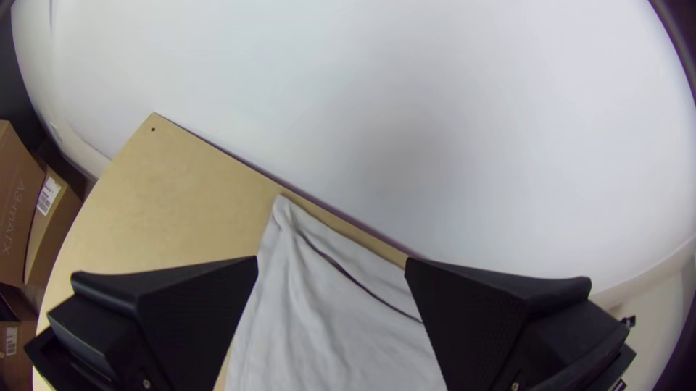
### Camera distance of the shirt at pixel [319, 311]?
325 millimetres

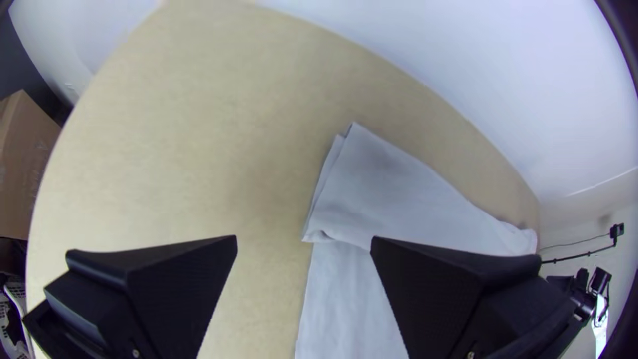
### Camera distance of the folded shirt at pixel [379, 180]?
245 millimetres

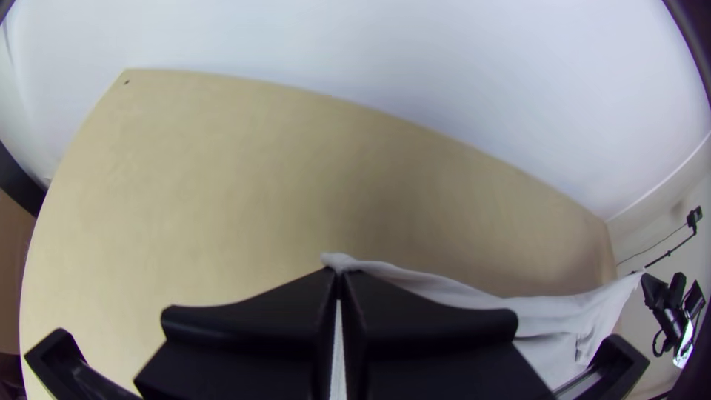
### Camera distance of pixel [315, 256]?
181 millimetres

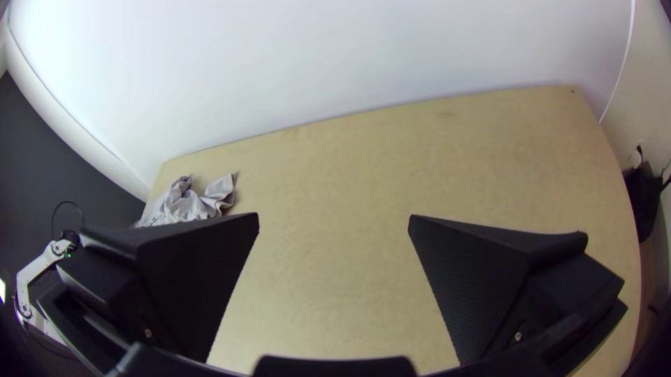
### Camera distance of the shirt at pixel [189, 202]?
446 millimetres

